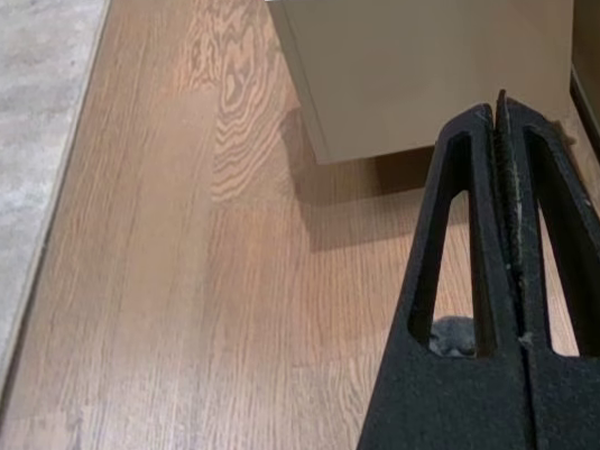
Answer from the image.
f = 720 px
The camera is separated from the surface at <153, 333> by 1.084 m.
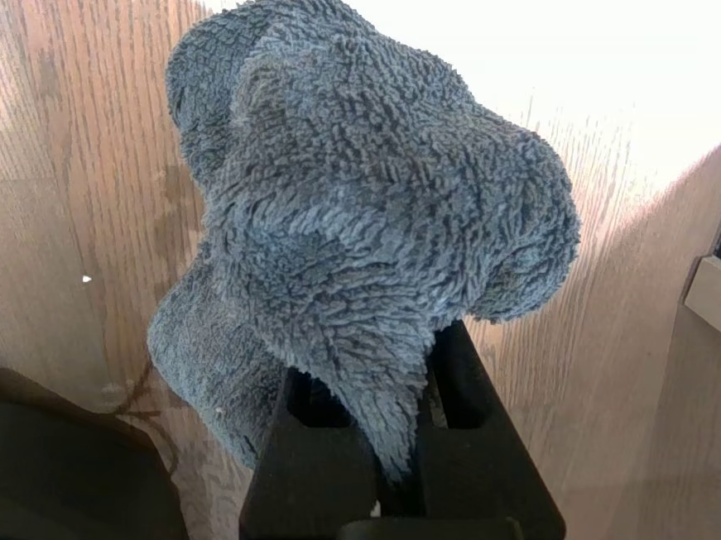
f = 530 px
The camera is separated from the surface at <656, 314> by 0.590 m.
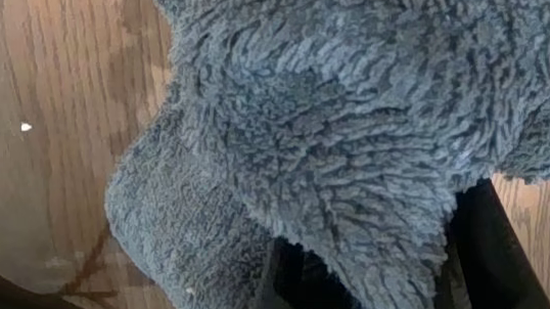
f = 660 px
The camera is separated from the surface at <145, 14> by 0.454 m.
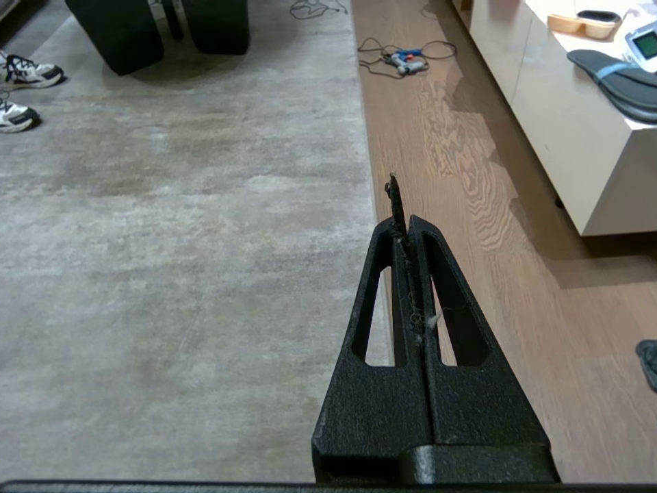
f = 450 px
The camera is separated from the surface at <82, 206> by 1.344 m.
